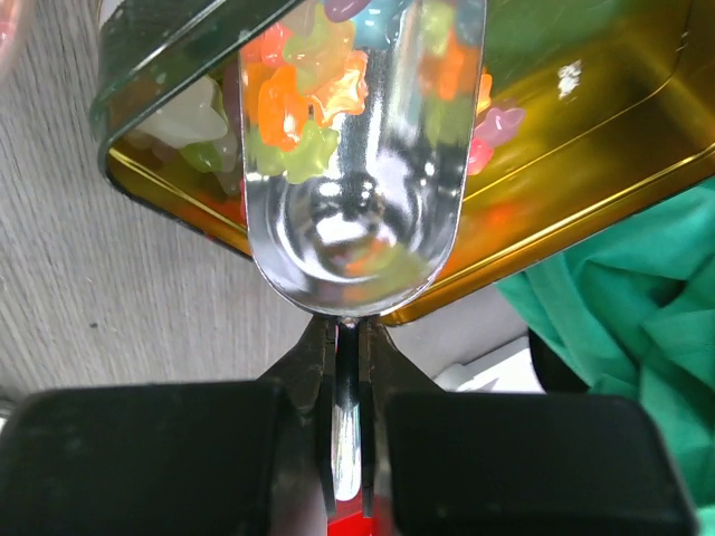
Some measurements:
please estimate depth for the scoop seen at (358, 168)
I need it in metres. Depth: 0.101 m.
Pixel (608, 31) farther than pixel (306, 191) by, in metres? Around 0.072 m, I think.
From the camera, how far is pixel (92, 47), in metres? That's 0.118 m.
